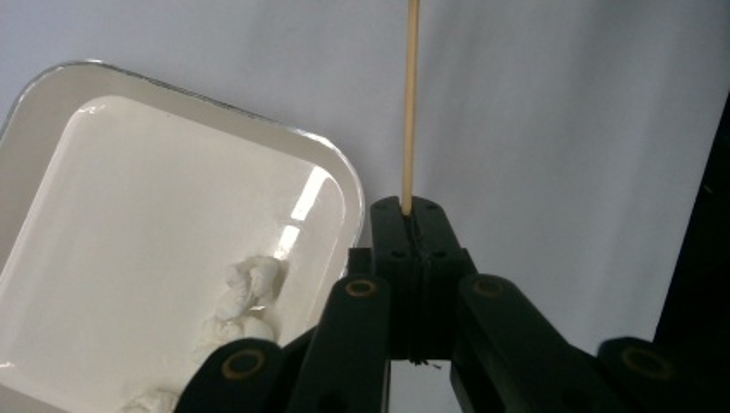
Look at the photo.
From the viewpoint of this photo, pixel (7, 197) is 156 mm away.
In this image, the depth of pixel (367, 47) is roughly 168 mm.
The distance between the camera and pixel (653, 228) comes out to 157 mm.
Out of pixel (331, 28) and pixel (224, 302), closest to the camera is pixel (224, 302).
The photo places pixel (257, 317) at a depth of 157 mm.
Pixel (458, 215) lies at roughly 160 mm from the camera.
The direct distance between pixel (7, 197) and pixel (331, 28) works out to 156 mm.
